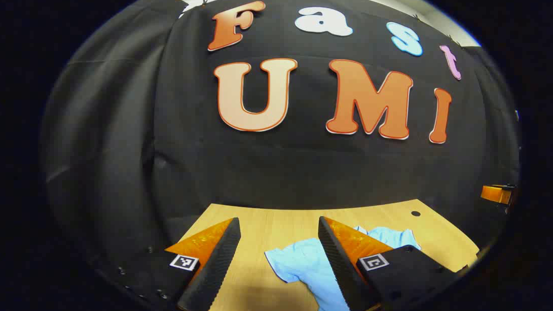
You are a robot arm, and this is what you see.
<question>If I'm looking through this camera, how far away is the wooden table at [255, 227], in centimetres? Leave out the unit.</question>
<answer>56.1</answer>
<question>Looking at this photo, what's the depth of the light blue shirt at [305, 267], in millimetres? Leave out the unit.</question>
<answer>350</answer>
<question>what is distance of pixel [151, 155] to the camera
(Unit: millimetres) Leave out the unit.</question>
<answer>510</answer>
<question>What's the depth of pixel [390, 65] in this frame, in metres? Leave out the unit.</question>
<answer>0.403</answer>
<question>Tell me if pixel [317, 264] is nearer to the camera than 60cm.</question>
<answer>yes</answer>
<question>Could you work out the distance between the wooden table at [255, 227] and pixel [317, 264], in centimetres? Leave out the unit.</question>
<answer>28.9</answer>
